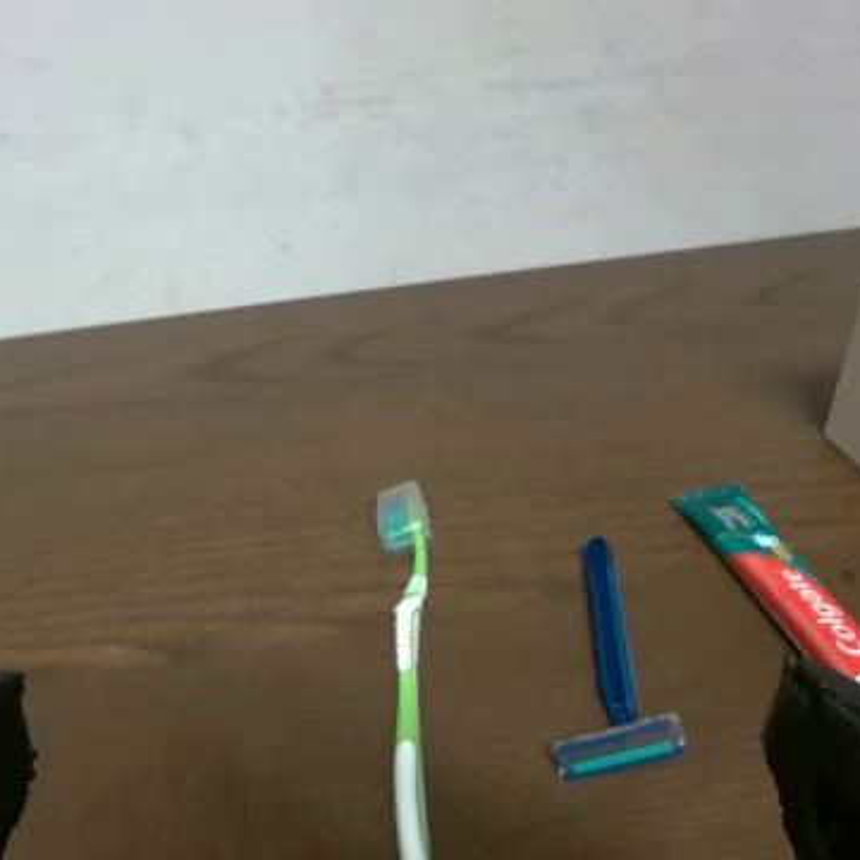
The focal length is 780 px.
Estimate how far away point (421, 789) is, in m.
0.261
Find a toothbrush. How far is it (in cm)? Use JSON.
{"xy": [402, 502], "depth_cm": 37.4}
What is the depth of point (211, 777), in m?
0.274
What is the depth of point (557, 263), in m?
0.635
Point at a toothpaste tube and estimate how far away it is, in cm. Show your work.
Location: (825, 634)
Edges: (779, 625), (823, 588)
Size in pixels = √((823 - 779)² + (625 - 588)²) = 57 px
True size ≈ 2.2 cm
Distance = focal length · true size / size in pixels = 780 · 2.2 / 57 = 30.1 cm
